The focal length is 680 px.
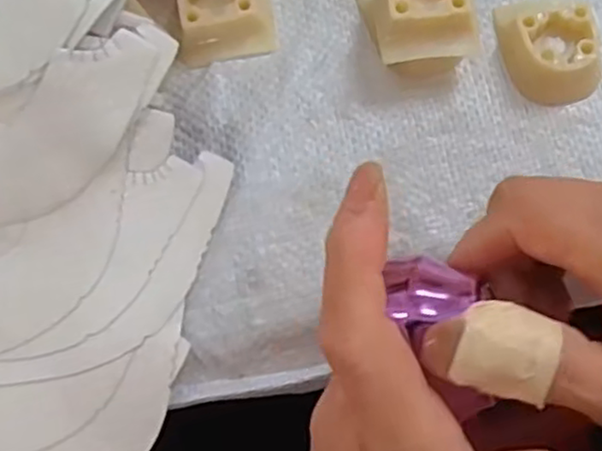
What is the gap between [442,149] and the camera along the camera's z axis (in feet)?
0.86

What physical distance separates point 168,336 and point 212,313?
0.02 metres

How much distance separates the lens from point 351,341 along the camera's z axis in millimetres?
161

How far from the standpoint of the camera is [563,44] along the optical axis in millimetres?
247

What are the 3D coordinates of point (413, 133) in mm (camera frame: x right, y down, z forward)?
(46, -37, 266)

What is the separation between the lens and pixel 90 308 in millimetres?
258

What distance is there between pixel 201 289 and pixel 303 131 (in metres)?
0.07

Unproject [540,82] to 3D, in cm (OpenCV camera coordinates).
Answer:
(9.4, -5.6, 25.2)

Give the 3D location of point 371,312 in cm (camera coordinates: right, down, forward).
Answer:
(1.7, 1.9, 16.2)

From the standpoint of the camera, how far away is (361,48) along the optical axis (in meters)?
0.28

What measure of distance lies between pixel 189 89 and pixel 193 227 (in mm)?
61

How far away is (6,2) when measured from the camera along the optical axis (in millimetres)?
218

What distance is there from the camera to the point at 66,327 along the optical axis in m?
0.26

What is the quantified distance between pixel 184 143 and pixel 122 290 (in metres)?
0.06

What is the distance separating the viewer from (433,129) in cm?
26.5

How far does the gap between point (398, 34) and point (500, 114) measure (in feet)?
0.18

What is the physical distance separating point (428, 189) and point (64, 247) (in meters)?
0.14

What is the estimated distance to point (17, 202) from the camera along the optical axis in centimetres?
24.9
